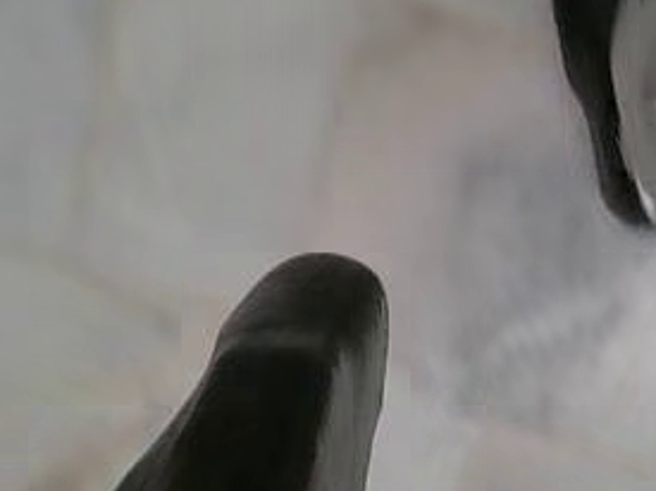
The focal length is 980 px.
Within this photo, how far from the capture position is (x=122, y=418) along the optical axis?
2.311 feet

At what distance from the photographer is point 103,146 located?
0.65 m

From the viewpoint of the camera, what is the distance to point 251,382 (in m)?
0.07

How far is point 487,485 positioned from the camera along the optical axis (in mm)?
693

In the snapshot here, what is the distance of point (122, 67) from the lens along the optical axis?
632 millimetres

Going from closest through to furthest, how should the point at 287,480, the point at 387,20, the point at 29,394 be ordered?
the point at 287,480
the point at 387,20
the point at 29,394

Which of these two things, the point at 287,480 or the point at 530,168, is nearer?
the point at 287,480

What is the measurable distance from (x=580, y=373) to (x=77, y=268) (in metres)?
0.34

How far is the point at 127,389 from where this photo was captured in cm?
69.7

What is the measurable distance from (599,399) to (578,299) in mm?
76

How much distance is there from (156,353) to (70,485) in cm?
12.3

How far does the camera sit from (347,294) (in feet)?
0.30

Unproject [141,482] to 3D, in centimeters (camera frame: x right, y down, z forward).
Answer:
(-1.2, 1.6, 6.8)

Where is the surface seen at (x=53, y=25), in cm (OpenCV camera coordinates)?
(-16.6, -13.6, 63.1)

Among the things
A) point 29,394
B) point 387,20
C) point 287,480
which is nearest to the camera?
point 287,480

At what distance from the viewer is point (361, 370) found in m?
0.09

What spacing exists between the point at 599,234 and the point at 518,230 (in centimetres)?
5.3

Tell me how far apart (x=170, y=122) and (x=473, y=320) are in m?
0.23

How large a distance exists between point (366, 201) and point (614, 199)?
0.16 metres

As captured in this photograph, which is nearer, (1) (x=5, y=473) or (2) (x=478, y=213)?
(2) (x=478, y=213)

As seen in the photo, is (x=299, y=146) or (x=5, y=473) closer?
(x=299, y=146)

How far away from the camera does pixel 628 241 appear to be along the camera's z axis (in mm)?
621

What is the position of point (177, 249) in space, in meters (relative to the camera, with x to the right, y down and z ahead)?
(-0.096, 0.002, 0.663)
